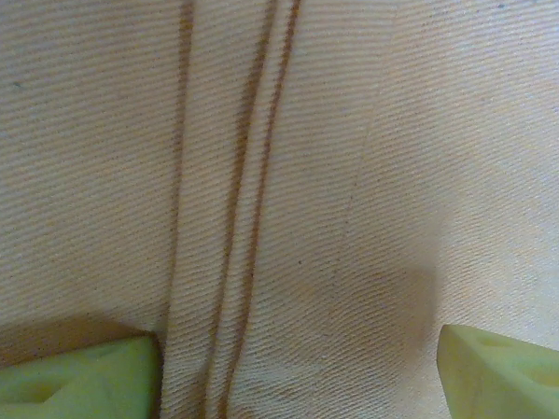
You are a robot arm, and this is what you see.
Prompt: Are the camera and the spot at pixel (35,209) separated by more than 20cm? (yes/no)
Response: No.

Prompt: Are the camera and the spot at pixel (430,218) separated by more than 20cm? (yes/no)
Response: No.

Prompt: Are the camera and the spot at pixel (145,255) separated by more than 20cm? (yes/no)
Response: No.

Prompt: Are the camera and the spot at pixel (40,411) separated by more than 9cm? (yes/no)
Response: No.

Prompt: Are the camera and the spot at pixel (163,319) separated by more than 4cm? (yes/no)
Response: Yes.

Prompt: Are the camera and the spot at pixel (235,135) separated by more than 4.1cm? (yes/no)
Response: Yes.

